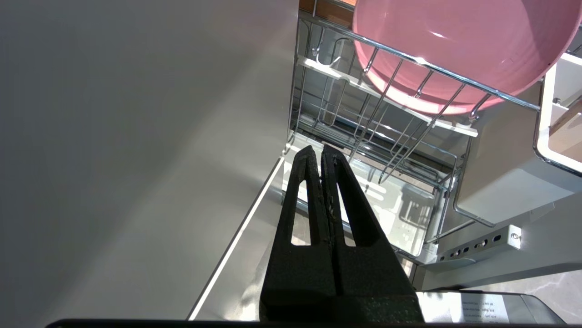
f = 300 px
Prompt: Does the surface at (437, 48) sit beyond the 20 cm mark from the camera?
Response: Yes.

Prompt: Tell me which of the surface at (486, 85) and the surface at (343, 60) sits nearer to the lens.
Response: surface at (486, 85)

Prompt: Estimate depth: the surface at (456, 79). Report lengths in centimetres. Just the number.
Response: 32.9

Prompt: What is the depth value of the surface at (350, 33)? Report lengths in centimetres. Just the number.
Response: 33.5

Prompt: what is distance of the surface at (454, 24) to the camera
Report lengths in centimetres. Just the number.
Response: 31.6

Prompt: Estimate how far the surface at (437, 48) lies from the surface at (343, 60) in the physical scene. Report lengths in centimetres. Just the number.
Response: 11.3

Prompt: i need the depth for the surface at (371, 81)
Report lengths in centimetres. Just the number.
Response: 37.5

Prompt: Between the surface at (350, 33) and the surface at (371, 81), what's the distance? Report lengths in centimetres. Just the number.
Response: 6.8

